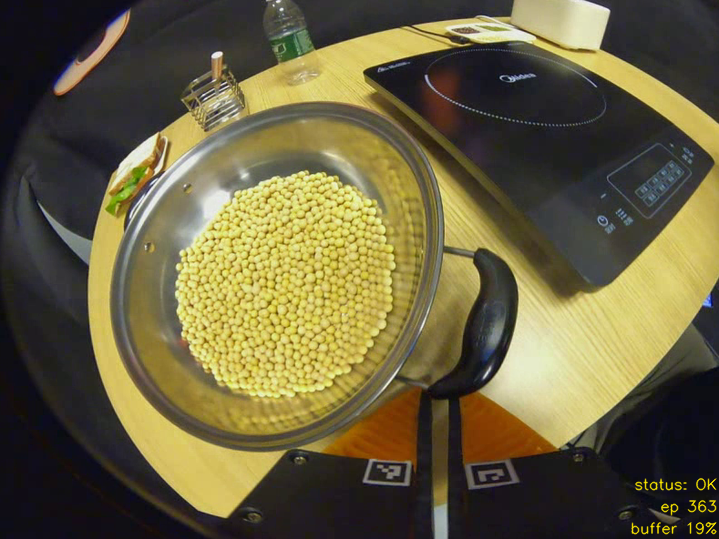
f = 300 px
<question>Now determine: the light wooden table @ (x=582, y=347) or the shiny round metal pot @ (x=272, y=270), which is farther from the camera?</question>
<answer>It would be the shiny round metal pot.</answer>
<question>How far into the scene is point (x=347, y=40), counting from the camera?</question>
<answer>0.482 m or so.</answer>
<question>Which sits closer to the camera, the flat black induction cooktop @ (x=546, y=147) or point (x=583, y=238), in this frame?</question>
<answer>Closer: point (x=583, y=238)</answer>
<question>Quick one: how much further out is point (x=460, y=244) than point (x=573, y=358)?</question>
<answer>My estimate is 0.054 m.</answer>
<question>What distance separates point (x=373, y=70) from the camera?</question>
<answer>Maybe 0.265 m.</answer>
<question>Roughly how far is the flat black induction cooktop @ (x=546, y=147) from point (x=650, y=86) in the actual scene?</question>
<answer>Straight line: 0.434 m.</answer>
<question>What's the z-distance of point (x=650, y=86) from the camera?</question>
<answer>Estimated at 0.205 m.</answer>
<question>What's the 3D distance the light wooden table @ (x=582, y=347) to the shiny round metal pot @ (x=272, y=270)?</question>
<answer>About 0.238 m, straight-line.</answer>
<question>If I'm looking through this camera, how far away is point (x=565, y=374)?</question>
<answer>0.148 m or so.</answer>
